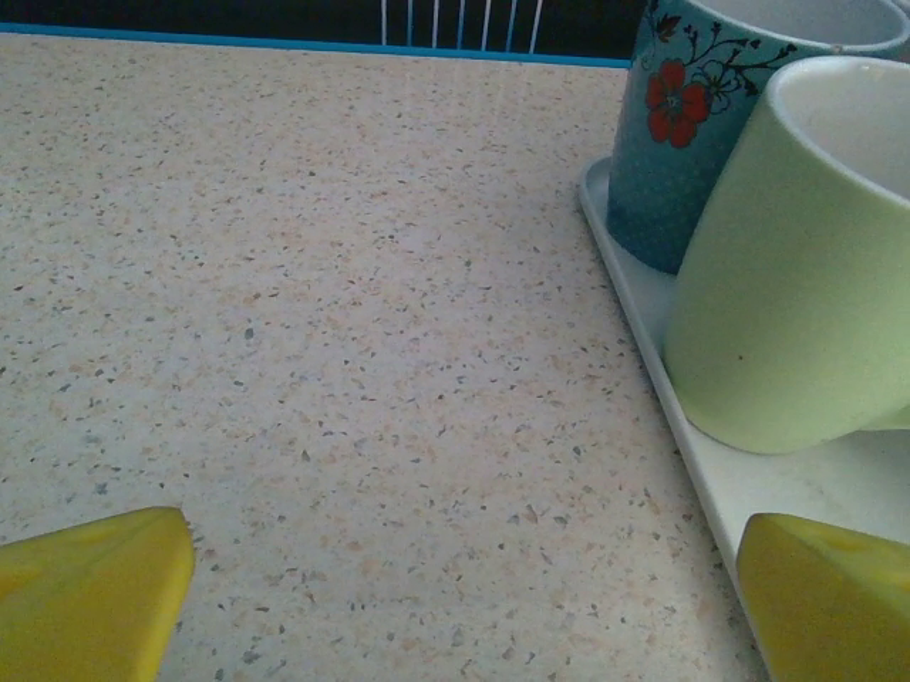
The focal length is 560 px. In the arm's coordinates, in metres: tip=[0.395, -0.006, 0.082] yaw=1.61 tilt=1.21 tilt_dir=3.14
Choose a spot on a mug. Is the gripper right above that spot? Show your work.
Mug: pixel (788, 340)
Going straight down, the gripper lands at: (434, 645)
Gap right in the image ≈ 0.085 m
Gap up in the image ≈ 0.060 m
Image right, in the arm's axes = (cos(yaw), sin(yaw)) = (cos(1.61), sin(1.61)) = (-0.039, 0.999)
Image up, in the arm's axes = (-sin(yaw), cos(yaw)) = (-0.999, -0.039)
Move = gap right × image right + gap up × image up = 0.085 × (-0.039, 0.999) + 0.060 × (-0.999, -0.039) = (-0.063, 0.083) m
Target = tip + move = (0.395, -0.006) + (-0.063, 0.083) = (0.332, 0.077) m
Distance to move = √((-0.063)² + 0.083²) = 0.104 m
Lined up (within 0.02 m)? 0.104 ≥ 0.02, so no
